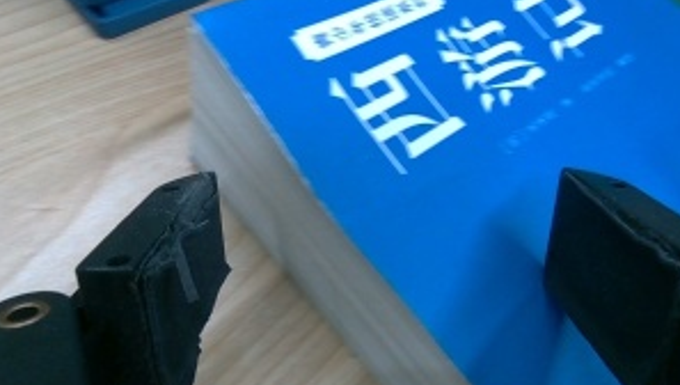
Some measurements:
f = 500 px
The additional distance from the camera to the cover at (555, 90), beyond the spot at (342, 118), is 21 mm.
The additional distance from the camera to the spot at (470, 269), beyond the spot at (603, 333), is 20 mm.
The additional distance from the camera to the spot at (49, 207), beyond the spot at (523, 273), is 33 mm.
Measured from the camera, the spot at (214, 363) is 113 mm away.
The spot at (330, 202) has a depth from the camera of 98 mm.
Between the spot at (470, 269) and the cover at (555, 90), the distance is 58 mm.
The actual distance between the spot at (49, 207) and the spot at (342, 118) is close to 77 mm.
